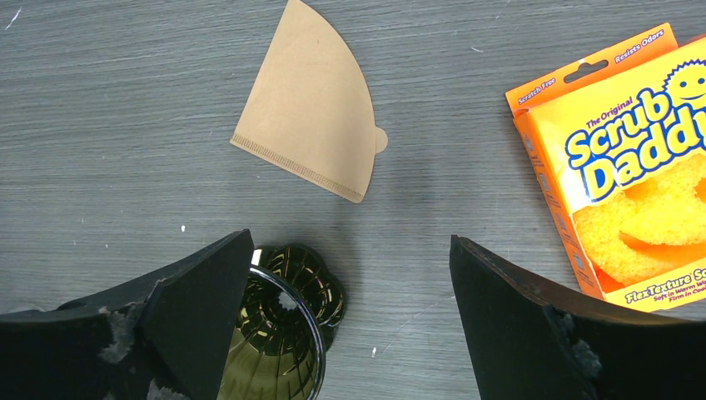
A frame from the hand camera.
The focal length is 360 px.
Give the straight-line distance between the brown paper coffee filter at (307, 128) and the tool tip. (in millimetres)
146
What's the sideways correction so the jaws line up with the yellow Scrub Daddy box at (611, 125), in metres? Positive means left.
-0.144
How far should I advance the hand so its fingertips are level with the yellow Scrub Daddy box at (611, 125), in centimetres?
7.6
